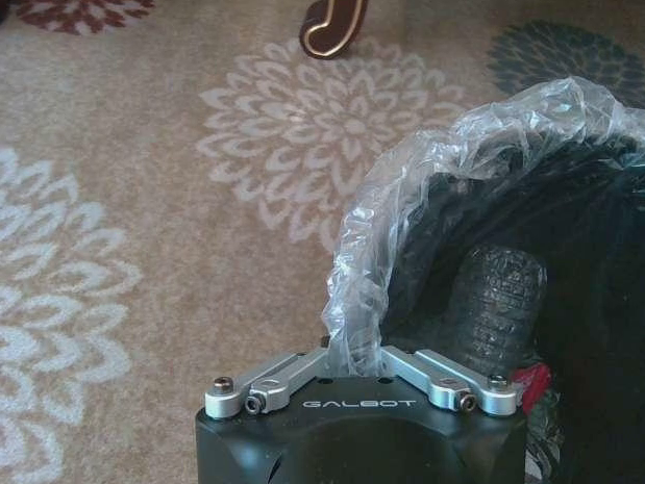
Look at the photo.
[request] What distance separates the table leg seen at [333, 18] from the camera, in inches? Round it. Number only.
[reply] 25
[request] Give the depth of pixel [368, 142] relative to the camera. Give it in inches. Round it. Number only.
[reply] 24
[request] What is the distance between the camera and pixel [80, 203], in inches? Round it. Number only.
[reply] 20
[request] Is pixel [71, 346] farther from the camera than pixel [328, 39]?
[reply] No.
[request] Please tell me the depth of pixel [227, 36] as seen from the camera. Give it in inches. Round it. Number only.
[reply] 27
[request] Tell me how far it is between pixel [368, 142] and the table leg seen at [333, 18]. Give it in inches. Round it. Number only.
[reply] 8
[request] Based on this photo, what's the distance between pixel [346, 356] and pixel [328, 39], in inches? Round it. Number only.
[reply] 25
